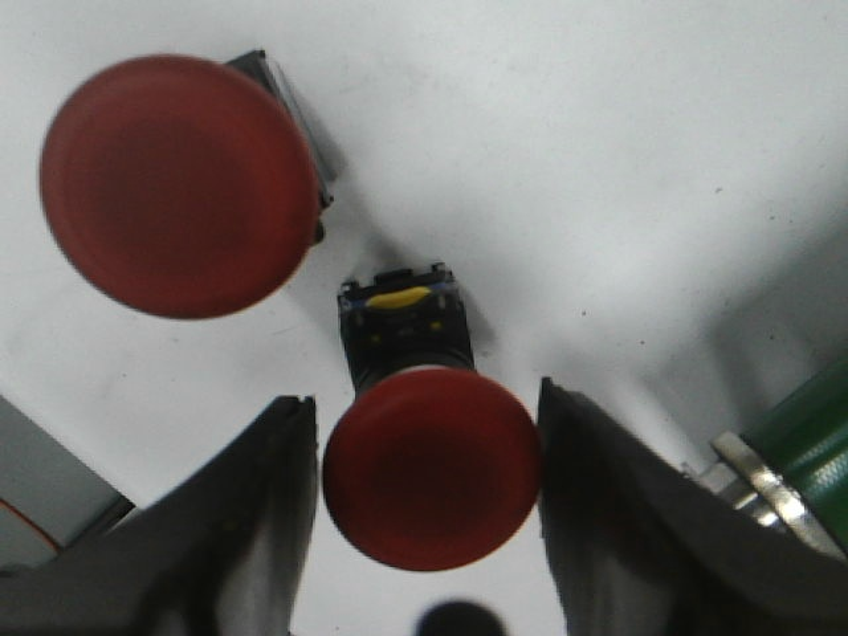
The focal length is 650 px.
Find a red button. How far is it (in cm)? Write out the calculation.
Pixel: (180, 182)
Edges: (41, 186), (317, 186)
Apparent size = 317 - 41 = 276 px
True size ≈ 3.8 cm
Depth = focal length * true size / apparent size = 650 * 3.8 / 276 = 8.9 cm
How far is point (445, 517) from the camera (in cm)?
11.3
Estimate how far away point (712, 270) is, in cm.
18.9
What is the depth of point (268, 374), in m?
0.183
